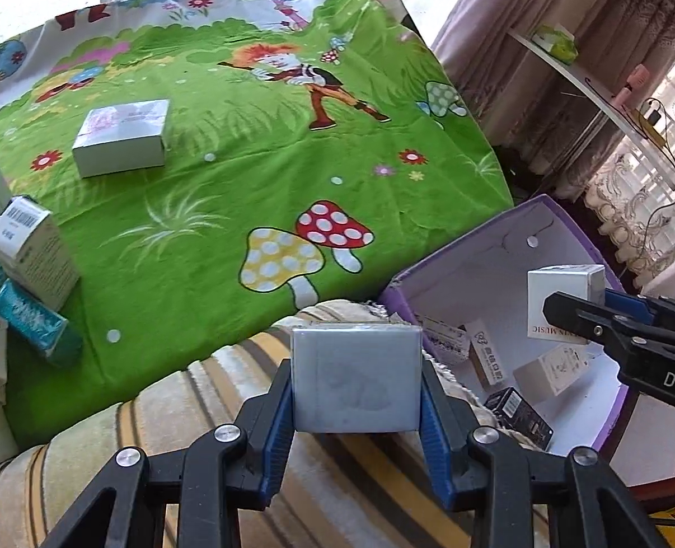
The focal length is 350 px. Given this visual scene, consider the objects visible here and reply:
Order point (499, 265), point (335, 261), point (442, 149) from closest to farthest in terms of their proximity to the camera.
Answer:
point (335, 261) < point (442, 149) < point (499, 265)

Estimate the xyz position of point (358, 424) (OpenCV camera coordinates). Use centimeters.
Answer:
(0.6, 4.6, 9.9)

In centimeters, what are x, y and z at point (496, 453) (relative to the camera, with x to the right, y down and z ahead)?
(3.7, 4.2, 6.7)

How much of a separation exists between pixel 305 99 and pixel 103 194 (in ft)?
0.826

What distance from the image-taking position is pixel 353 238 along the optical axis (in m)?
0.280

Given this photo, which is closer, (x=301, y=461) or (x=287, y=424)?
(x=287, y=424)

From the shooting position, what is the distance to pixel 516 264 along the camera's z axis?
46.6cm

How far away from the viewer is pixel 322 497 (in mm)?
106

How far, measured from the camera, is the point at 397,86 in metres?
0.422

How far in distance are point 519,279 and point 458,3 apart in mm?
853

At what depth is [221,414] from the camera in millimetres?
134

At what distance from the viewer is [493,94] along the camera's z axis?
1.063 metres

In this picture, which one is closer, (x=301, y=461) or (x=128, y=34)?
(x=301, y=461)

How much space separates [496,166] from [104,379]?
0.462m

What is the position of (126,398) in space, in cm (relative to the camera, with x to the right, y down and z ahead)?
(-13.4, 7.7, 17.7)

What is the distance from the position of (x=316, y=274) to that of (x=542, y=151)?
5.389 feet

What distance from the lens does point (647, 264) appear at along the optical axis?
1.158 m

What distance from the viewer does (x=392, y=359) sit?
101 mm

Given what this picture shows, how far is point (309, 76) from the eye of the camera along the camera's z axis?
41.7 centimetres

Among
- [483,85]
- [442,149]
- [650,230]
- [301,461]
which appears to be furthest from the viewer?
[650,230]

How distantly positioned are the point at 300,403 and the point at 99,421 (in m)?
0.121

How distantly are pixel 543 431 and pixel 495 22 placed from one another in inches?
39.36
